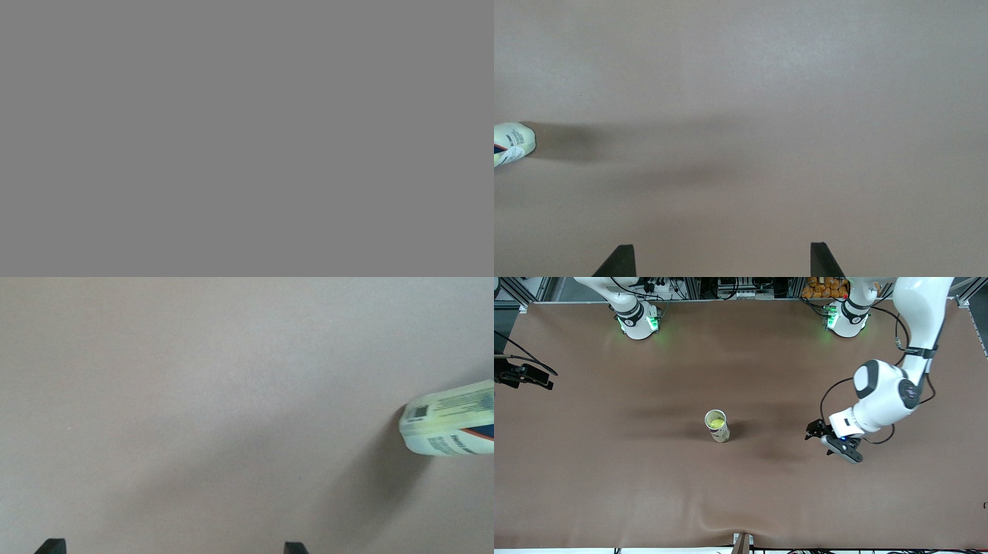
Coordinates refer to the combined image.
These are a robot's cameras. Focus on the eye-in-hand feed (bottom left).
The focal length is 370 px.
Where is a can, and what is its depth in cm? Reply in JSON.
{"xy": [453, 419], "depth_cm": 38.1}
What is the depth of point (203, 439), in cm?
38.1
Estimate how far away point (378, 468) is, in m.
0.431
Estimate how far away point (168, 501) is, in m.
0.363
